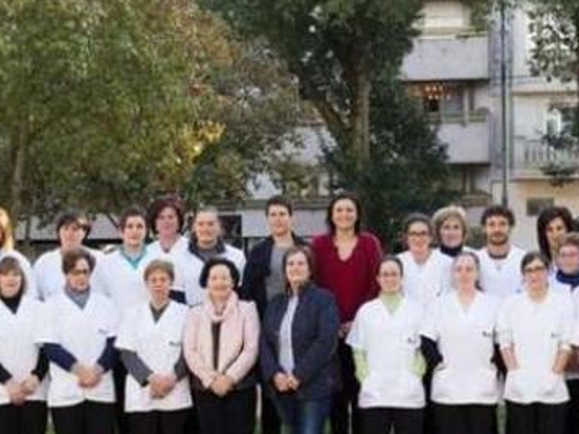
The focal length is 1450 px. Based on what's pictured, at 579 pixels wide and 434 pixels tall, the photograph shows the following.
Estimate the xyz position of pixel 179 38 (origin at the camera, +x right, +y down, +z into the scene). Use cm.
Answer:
(-155, -255, 2093)

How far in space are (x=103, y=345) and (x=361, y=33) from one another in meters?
20.6

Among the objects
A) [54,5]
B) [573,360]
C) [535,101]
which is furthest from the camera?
[535,101]

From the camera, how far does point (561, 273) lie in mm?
9322

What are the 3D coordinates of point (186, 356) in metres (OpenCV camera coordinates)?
(-0.65, 0.88, 9.23)

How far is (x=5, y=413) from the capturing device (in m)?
9.52

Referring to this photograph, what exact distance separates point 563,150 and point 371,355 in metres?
27.8

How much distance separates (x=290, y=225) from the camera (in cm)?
956

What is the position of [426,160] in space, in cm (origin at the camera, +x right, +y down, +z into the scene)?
(321, -133, 3385)

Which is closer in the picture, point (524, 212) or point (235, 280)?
point (235, 280)

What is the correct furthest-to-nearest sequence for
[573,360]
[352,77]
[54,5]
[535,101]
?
[535,101], [352,77], [54,5], [573,360]

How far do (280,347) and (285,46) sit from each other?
67.6 feet

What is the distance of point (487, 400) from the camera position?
897cm

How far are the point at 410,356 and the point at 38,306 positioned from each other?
8.00ft

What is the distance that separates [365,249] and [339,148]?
22.5m

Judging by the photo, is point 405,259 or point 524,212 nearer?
point 405,259

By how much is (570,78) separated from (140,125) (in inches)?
485

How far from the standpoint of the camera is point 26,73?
18.7 meters

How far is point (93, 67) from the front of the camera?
19.0 m

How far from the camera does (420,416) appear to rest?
911cm

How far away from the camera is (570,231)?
955cm

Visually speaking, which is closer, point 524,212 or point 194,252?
point 194,252

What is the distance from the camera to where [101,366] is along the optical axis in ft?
30.9
